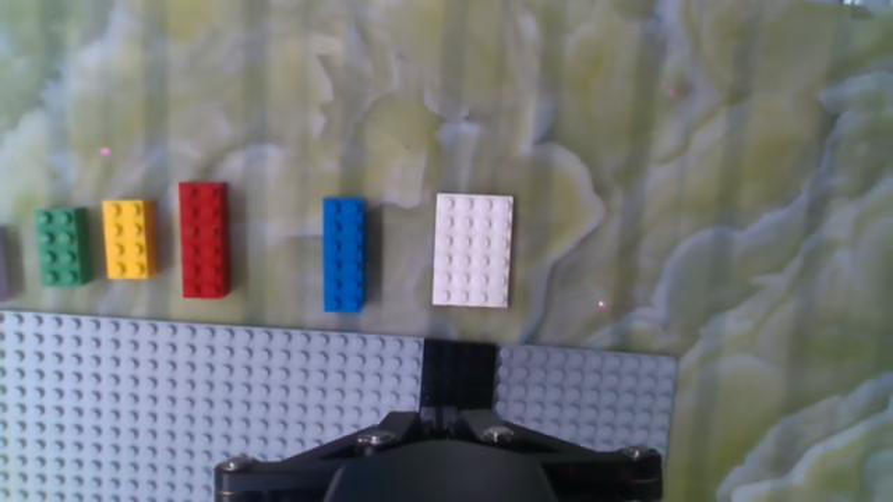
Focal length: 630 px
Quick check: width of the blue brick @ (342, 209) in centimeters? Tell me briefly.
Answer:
It's about 1.7 cm across.
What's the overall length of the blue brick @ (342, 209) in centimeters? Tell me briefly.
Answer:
Maybe 4.7 cm.
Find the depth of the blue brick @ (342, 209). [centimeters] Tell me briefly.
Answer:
25.7 cm.
